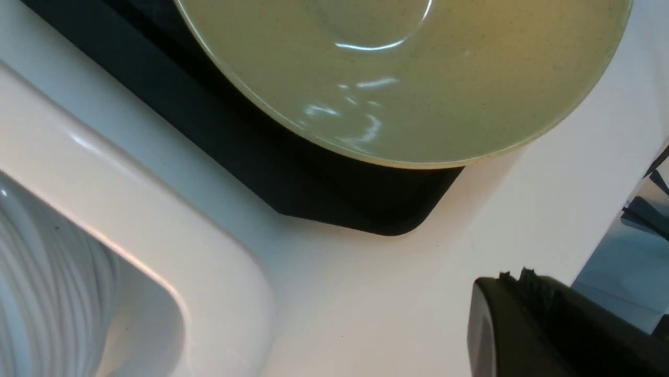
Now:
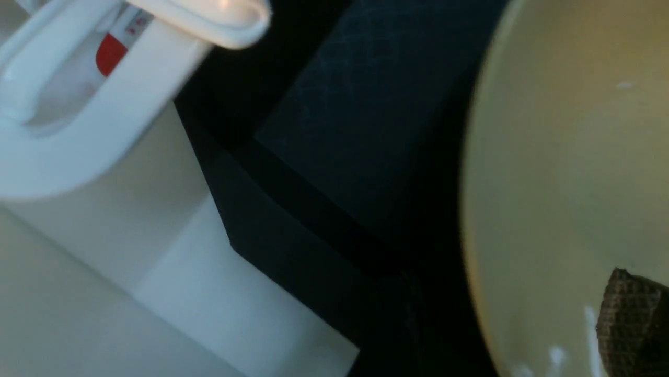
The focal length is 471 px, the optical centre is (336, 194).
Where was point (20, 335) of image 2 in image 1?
out of view
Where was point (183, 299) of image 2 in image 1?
out of view
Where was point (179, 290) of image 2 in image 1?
out of view
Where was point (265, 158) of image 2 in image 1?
out of view
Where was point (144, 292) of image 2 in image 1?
out of view
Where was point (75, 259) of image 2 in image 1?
out of view
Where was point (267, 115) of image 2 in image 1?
out of view
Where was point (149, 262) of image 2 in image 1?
out of view
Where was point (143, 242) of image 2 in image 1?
out of view
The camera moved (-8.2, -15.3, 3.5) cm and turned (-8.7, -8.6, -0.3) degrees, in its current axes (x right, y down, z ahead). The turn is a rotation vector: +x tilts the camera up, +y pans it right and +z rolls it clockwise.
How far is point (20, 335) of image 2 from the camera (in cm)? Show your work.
Match in image 1: out of view, so can't triangulate
Depth ≈ 21.3 cm
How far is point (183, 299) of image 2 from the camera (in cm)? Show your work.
Match in image 1: out of view, so can't triangulate
Depth ≈ 21.9 cm
